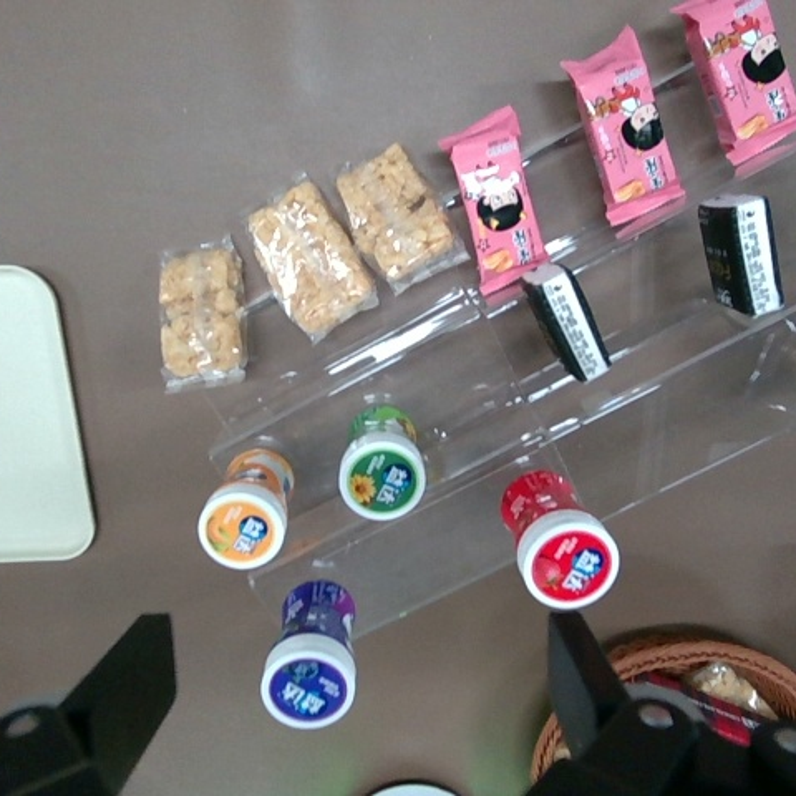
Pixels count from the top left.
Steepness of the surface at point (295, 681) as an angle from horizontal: 7°
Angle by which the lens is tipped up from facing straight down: 15°
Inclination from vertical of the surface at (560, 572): 88°
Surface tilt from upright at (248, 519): 87°
